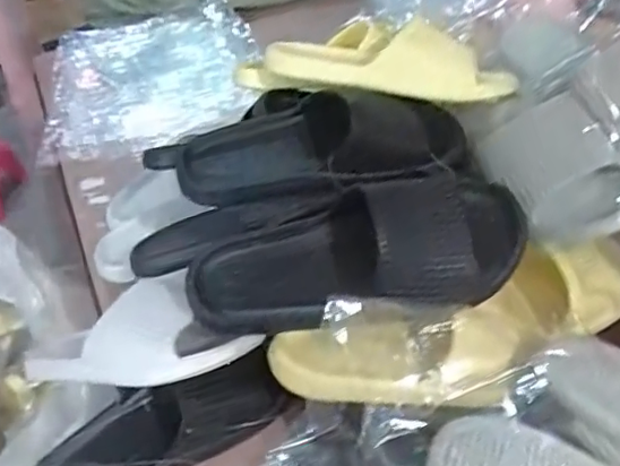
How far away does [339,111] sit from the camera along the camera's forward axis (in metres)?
0.609

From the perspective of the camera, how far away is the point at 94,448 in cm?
57.4

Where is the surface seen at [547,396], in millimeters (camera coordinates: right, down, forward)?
(182, 125, 493)

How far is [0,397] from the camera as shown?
108.6cm

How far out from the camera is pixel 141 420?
23.10 inches

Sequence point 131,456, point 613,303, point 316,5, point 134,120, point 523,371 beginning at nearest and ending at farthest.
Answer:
point 523,371
point 131,456
point 613,303
point 134,120
point 316,5

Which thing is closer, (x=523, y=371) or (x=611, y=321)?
(x=523, y=371)

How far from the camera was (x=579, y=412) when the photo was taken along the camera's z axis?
48.6cm

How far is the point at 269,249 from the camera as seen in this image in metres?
0.546

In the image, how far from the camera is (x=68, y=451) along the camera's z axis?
57.4cm

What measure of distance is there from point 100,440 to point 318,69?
0.427 meters

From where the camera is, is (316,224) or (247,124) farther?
(247,124)

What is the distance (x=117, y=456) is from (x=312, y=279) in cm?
23.5

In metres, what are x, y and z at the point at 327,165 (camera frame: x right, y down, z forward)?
(0.016, -0.062, 0.590)

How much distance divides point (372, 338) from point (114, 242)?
14.09 inches

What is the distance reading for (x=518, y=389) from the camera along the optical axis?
19.62 inches

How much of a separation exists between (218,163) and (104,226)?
0.240 metres

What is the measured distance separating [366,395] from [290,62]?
0.359m

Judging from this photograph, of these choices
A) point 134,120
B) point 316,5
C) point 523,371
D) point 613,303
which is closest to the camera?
point 523,371

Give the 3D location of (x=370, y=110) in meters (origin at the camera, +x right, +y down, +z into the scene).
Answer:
(0.057, -0.116, 0.606)

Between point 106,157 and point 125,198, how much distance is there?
5.63 inches

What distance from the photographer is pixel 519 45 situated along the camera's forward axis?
723mm

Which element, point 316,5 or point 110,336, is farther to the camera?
point 316,5
